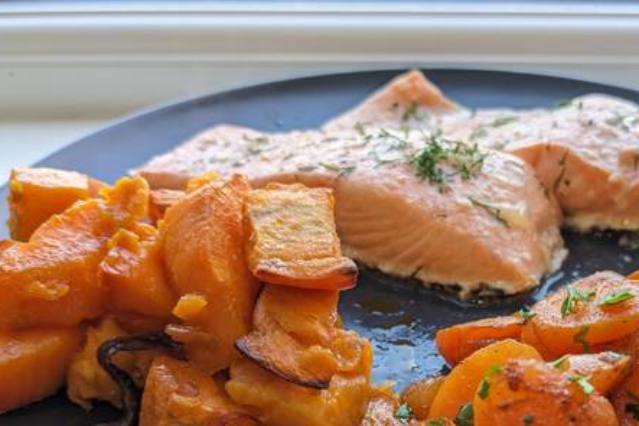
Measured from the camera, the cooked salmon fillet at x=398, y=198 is 47 centimeters away.
